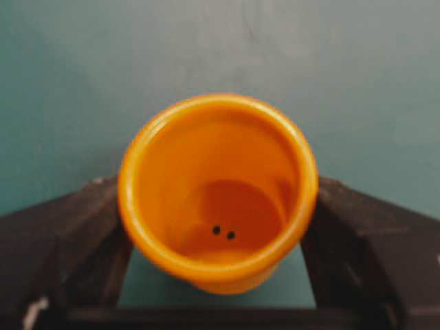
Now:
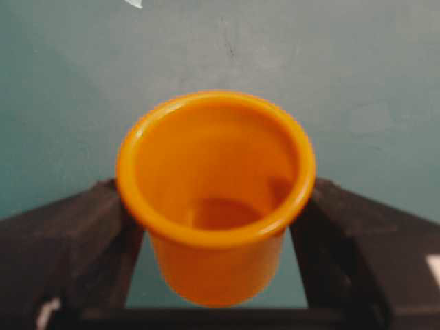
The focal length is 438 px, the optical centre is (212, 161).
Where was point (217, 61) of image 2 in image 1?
[232, 46]
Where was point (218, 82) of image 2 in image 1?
[233, 74]
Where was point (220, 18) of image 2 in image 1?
out of view
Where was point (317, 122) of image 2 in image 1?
[354, 128]
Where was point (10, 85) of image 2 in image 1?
out of view
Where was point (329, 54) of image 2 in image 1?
[370, 38]
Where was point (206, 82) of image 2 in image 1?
[219, 73]
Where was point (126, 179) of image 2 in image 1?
moved
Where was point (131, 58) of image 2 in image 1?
[128, 41]
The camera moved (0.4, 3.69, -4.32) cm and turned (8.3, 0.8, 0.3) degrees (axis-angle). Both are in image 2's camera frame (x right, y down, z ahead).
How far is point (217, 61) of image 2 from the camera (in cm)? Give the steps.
In image 1: (232, 46)
Lens distortion: small
With the camera's turn undone = (232, 46) rotated by (-8.3, -0.8, -0.3) degrees = (225, 112)
Parallax in y = 112 - 61 = 51 px
Pixels from centre = 112 - 161 = -49 px
Depth = (focal length * move down - pixels from centre * move ahead) / parallax = (438 * 3.69 - (-49) * (-4.32)) / 51 = (1616.22 - 211.68) / 51 = 1404.54 / 51 = 27.5 cm
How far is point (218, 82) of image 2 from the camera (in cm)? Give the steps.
In image 1: (233, 74)
Lens distortion: small
With the camera's turn undone = (233, 74) rotated by (-8.3, -0.8, -0.3) degrees = (226, 138)
Parallax in y = 138 - 82 = 56 px
Pixels from centre = 138 - 161 = -23 px
Depth = (focal length * move down - pixels from centre * move ahead) / parallax = (438 * 3.69 - (-23) * (-4.32)) / 56 = (1616.22 - 99.36) / 56 = 1516.86 / 56 = 27.1 cm
